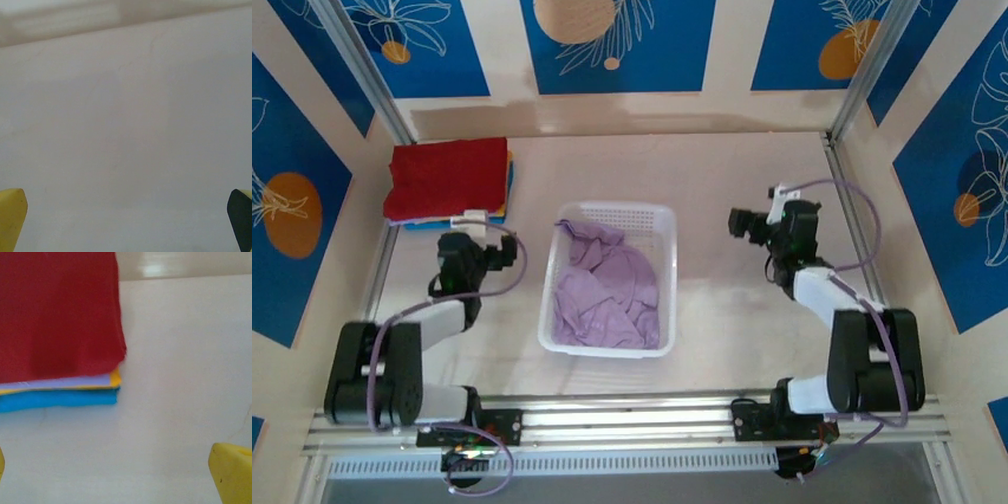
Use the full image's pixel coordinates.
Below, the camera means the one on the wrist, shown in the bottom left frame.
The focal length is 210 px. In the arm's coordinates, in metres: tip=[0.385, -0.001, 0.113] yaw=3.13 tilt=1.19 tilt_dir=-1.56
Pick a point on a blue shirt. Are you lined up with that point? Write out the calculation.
Blue shirt: pixel (39, 400)
Where the gripper would land, going straight down: (111, 503)
Error right in the picture ≈ -0.070 m
Error up in the picture ≈ 0.087 m
Picture right, in the arm's axes = (cos(yaw), sin(yaw)) = (cos(3.13), sin(3.13)) = (-1.000, 0.012)
Picture up, in the arm's axes = (-sin(yaw), cos(yaw)) = (-0.012, -1.000)
Move = error right × picture right + error up × picture up = -0.070 × (-1.000, 0.012) + 0.087 × (-0.012, -1.000) = (0.069, -0.088) m
Goal = tip + move = (0.385, -0.001) + (0.069, -0.088) = (0.454, -0.089) m
Distance to move = √(0.069² + (-0.088)²) = 0.112 m
Lined up (within 0.02 m)? 0.112 ≥ 0.02, so no
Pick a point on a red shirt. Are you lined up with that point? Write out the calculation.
Red shirt: pixel (23, 310)
Where the gripper would land, going straight down: (111, 503)
Error right in the picture ≈ -0.072 m
Error up in the picture ≈ 0.130 m
Picture right, in the arm's axes = (cos(yaw), sin(yaw)) = (cos(3.13), sin(3.13)) = (-1.000, 0.012)
Picture up, in the arm's axes = (-sin(yaw), cos(yaw)) = (-0.012, -1.000)
Move = error right × picture right + error up × picture up = -0.072 × (-1.000, 0.012) + 0.130 × (-0.012, -1.000) = (0.070, -0.131) m
Goal = tip + move = (0.385, -0.001) + (0.070, -0.131) = (0.455, -0.132) m
Distance to move = √(0.070² + (-0.131)²) = 0.149 m
Lined up (within 0.02 m)? 0.149 ≥ 0.02, so no
